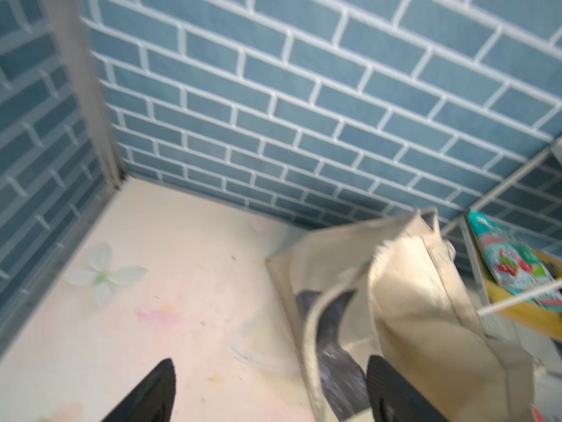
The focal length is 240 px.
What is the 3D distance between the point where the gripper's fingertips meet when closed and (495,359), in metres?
0.361

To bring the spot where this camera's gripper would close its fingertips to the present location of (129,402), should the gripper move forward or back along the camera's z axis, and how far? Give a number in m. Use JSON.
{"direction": "back", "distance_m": 0.025}

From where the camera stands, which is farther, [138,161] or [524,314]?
[138,161]

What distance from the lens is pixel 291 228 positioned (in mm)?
573

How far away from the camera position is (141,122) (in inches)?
18.31

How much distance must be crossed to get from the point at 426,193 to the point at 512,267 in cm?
18.7

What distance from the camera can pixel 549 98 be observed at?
1.247ft

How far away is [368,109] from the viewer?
0.412m

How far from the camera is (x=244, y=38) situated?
0.356 m

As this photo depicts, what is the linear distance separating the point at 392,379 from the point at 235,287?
401 mm

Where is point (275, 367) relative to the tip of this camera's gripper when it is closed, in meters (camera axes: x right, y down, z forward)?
(-0.006, 0.192, 0.297)

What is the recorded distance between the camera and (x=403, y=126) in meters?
0.428

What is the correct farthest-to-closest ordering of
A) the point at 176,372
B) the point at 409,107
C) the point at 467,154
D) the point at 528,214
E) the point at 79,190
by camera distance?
the point at 528,214
the point at 79,190
the point at 467,154
the point at 409,107
the point at 176,372

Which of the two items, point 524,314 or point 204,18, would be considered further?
point 524,314

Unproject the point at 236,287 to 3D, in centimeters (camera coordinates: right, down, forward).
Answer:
(-8.7, 13.9, 44.8)

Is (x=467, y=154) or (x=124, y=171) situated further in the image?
(x=124, y=171)

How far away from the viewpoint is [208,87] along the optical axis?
411mm

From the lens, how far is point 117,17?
350 mm

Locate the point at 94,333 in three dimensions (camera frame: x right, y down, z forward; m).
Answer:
(-0.285, 0.174, 0.341)

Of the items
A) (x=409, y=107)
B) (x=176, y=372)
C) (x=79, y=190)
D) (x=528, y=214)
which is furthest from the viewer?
(x=528, y=214)

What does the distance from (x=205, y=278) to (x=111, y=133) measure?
0.344 m

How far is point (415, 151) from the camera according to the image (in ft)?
1.508

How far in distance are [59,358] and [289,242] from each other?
428 millimetres

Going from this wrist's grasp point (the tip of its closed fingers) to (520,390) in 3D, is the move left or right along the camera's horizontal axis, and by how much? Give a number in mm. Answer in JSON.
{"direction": "right", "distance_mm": 263}

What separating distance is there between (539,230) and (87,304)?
3.130 ft

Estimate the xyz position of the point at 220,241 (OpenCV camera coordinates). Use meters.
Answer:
(-0.130, 0.063, 0.495)

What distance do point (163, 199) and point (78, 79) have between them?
237mm
